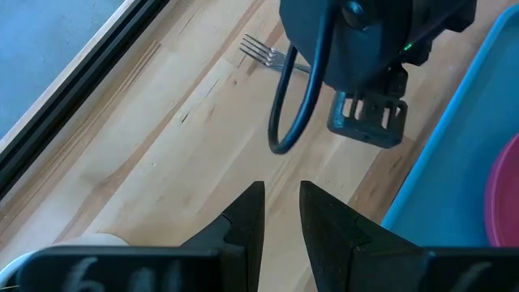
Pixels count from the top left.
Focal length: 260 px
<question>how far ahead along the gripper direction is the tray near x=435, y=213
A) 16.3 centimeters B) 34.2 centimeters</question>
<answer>A</answer>
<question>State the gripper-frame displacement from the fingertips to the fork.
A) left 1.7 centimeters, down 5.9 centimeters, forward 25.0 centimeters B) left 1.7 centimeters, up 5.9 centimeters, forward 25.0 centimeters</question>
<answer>B</answer>
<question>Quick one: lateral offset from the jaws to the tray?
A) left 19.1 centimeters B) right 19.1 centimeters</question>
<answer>B</answer>
